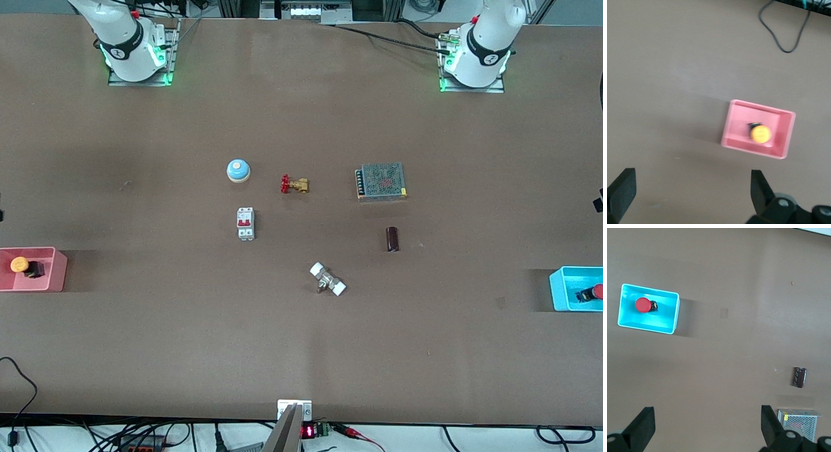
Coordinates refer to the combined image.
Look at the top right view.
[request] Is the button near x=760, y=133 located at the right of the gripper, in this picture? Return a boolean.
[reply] True
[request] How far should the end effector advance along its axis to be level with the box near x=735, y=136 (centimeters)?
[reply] 33 centimeters.
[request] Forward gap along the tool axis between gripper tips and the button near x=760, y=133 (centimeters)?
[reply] 26 centimeters.
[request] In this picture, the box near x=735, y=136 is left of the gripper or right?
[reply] Right.
